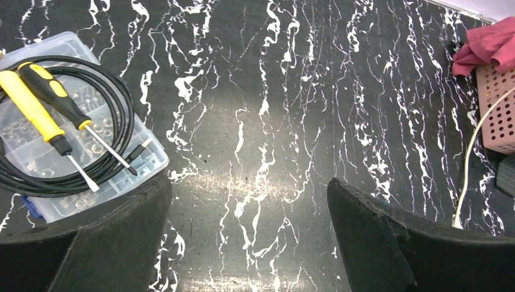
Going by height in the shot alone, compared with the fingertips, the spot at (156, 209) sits lower.
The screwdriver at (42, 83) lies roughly 25.0 centimeters from the fingertips.
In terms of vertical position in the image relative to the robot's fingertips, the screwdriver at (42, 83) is further up.
